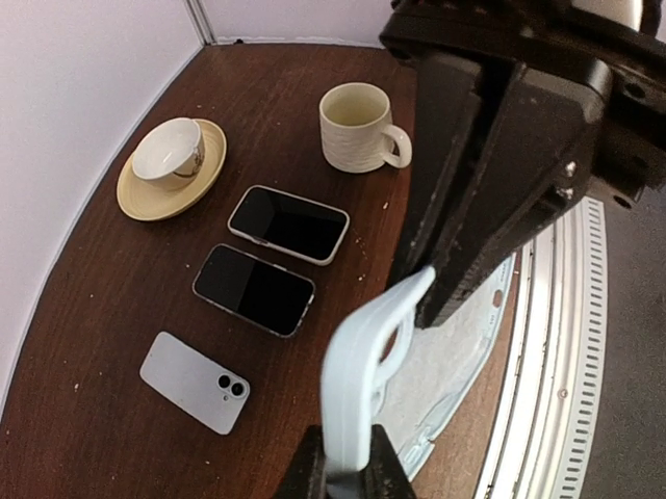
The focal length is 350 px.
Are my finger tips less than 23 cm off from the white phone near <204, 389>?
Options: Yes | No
No
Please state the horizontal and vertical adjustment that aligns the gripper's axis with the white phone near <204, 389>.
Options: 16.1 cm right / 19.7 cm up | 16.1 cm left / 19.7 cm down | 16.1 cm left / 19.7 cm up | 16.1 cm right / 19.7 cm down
16.1 cm left / 19.7 cm down
